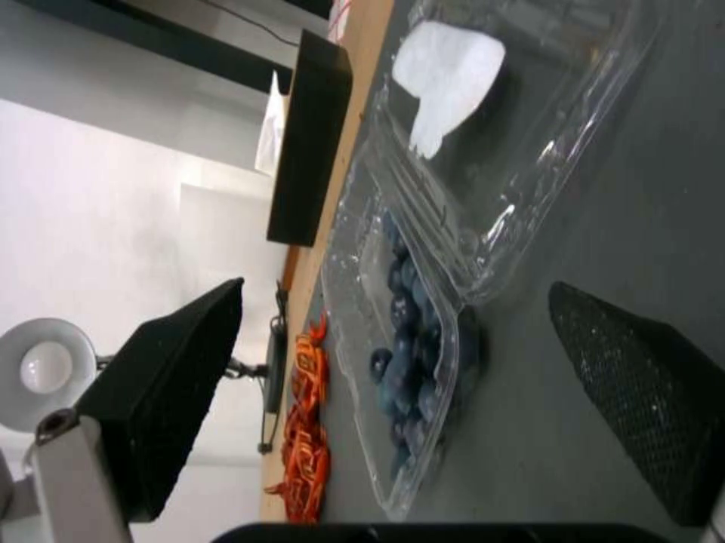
Of point (300,164) and the lid near (484,127), the one farther from the camera is point (300,164).
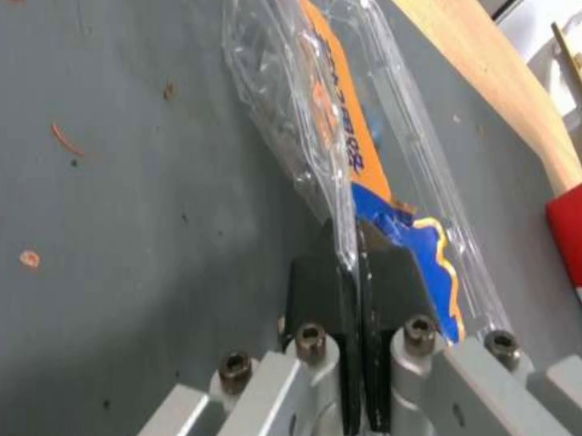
Of point (562,247) and point (183,160), the one farther from the camera is point (562,247).
